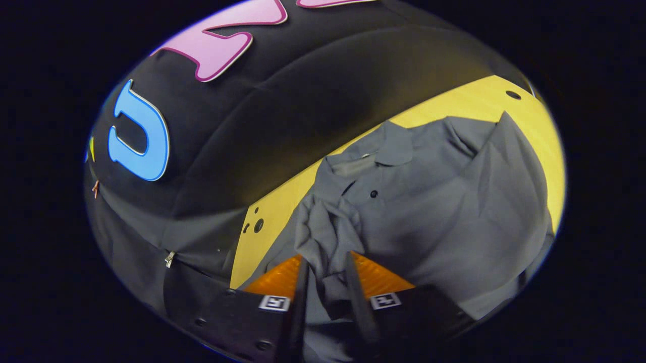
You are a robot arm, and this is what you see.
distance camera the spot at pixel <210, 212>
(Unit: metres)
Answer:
0.464 m
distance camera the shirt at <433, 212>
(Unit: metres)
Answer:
0.176 m
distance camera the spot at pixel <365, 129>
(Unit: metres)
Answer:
0.353 m
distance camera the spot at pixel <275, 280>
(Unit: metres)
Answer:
0.088 m
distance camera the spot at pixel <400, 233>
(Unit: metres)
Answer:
0.192 m
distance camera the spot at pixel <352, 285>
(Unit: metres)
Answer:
0.082 m
